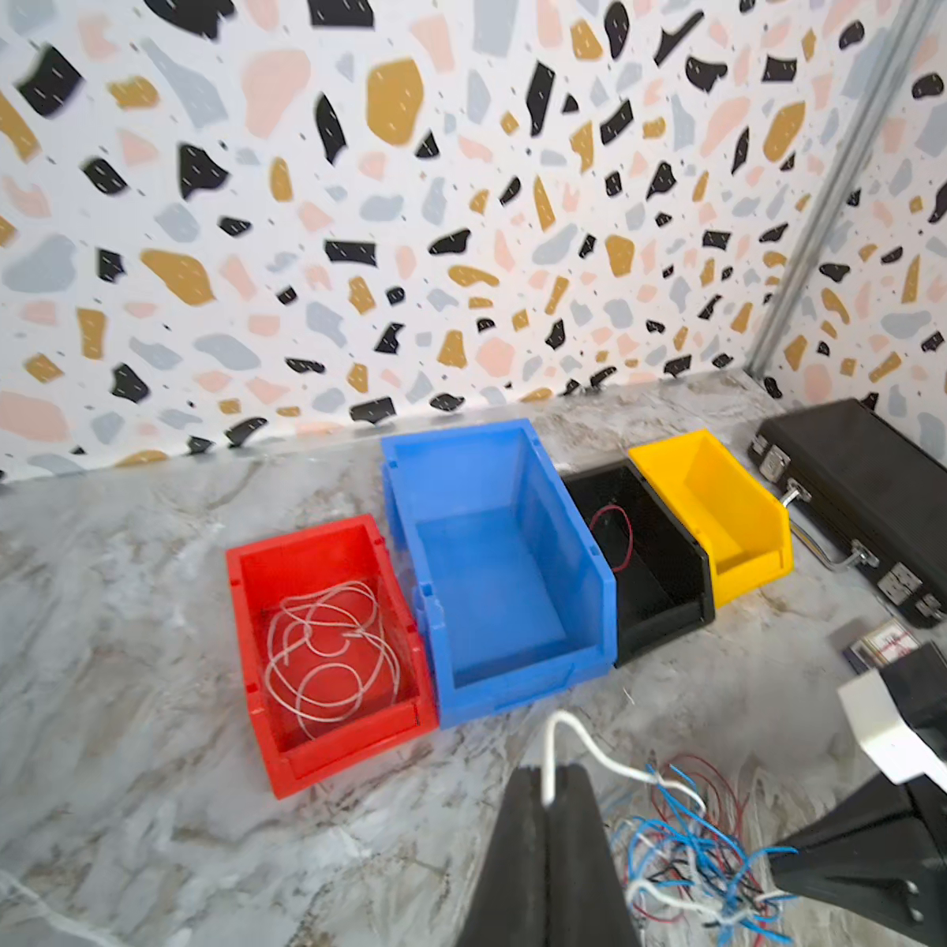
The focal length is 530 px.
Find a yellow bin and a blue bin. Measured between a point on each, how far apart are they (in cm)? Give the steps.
Yellow bin: at (717, 498), depth ≈ 62.9 cm
Blue bin: at (512, 593), depth ≈ 53.4 cm
Offset across the image ≈ 25.3 cm
Depth offset = 62.9 - 53.4 = 9.5 cm
Straight-line distance = √(offset across the image² + depth offset²) = √(25.3² + 9.5²) = 27.0 cm
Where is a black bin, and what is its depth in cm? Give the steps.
Location: (675, 586)
Edge pixels: (618, 461), (670, 640)
Size in pixels = √((670 - 618)² + (640 - 461)²) = 186 px
Physical size ≈ 18.3 cm
Depth = focal length × physical size / size in pixels = 530 × 18.3 / 186 = 52.1 cm
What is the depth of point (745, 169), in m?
0.695
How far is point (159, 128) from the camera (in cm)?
41.7
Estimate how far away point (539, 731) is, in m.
0.451
